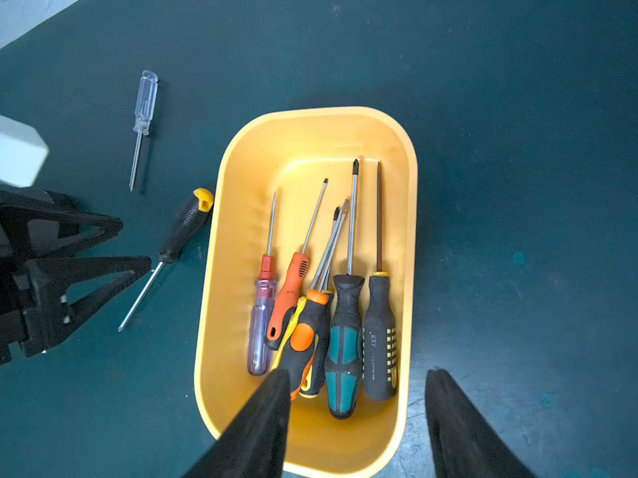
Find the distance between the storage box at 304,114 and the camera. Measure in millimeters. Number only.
227
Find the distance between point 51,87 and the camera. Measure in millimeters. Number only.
462
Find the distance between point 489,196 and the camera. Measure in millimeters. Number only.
230
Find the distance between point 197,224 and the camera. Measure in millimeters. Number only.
317
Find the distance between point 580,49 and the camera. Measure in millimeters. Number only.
219
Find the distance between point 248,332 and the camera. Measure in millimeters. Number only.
271
